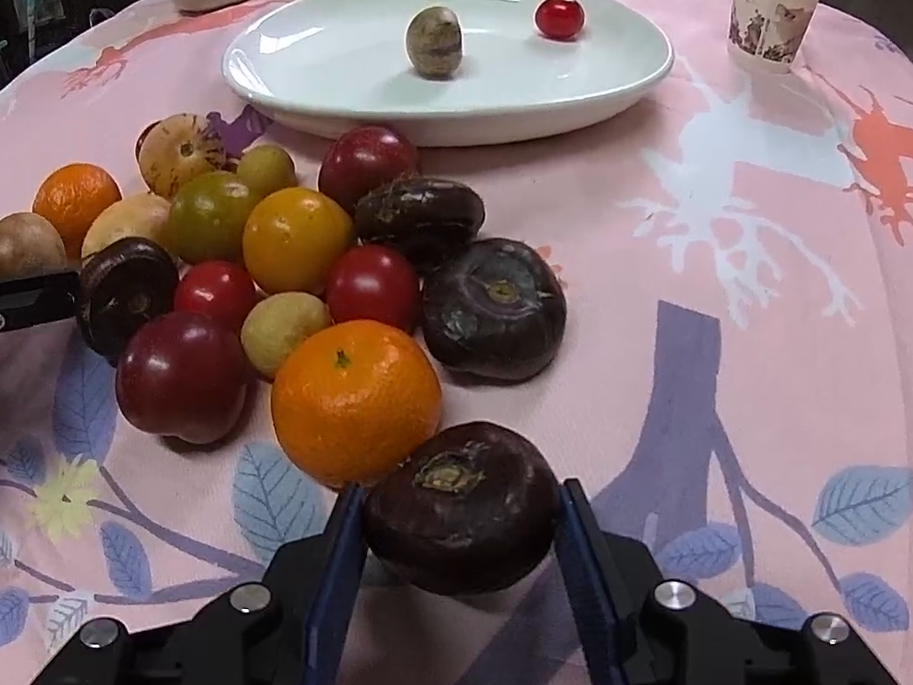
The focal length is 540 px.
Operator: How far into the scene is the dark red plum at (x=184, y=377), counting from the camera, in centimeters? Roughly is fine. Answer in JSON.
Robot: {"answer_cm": 13}
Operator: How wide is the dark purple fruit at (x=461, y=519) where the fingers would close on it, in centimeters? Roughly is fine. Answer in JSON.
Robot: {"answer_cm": 4}
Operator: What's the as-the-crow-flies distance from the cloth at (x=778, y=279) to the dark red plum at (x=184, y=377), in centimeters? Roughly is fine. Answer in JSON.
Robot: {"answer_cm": 21}
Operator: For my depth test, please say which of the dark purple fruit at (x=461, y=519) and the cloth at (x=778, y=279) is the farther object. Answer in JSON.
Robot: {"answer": "cloth"}
